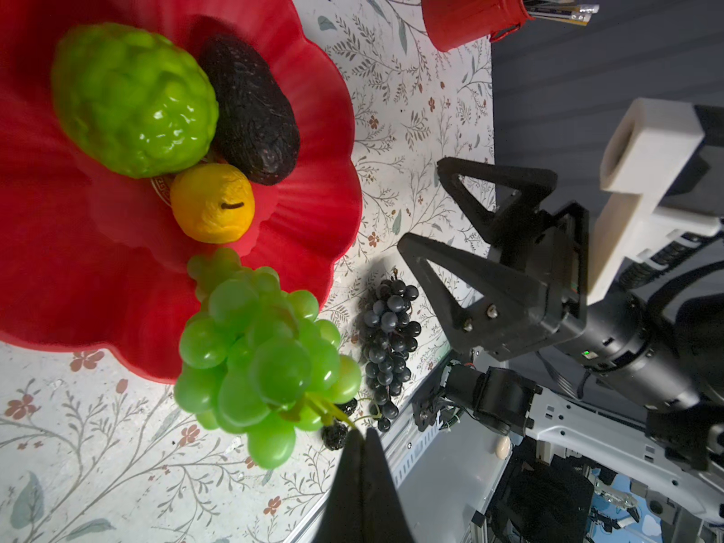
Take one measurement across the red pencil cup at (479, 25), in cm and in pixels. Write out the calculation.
Physical size: about 11.7 cm
Edge pixels: (425, 25), (522, 25)
Size in the image = 522 - 425 = 97 px
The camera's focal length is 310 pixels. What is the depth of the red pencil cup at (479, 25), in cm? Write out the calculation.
Distance from the camera = focal length * physical size / size in the image = 310 * 11.7 / 97 = 37.4 cm
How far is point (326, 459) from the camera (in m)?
0.364
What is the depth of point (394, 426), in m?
0.467
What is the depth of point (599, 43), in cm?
48.7
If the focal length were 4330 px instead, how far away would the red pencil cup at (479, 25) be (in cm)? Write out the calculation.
Distance from the camera = focal length * physical size / size in the image = 4330 * 11.7 / 97 = 522.3 cm
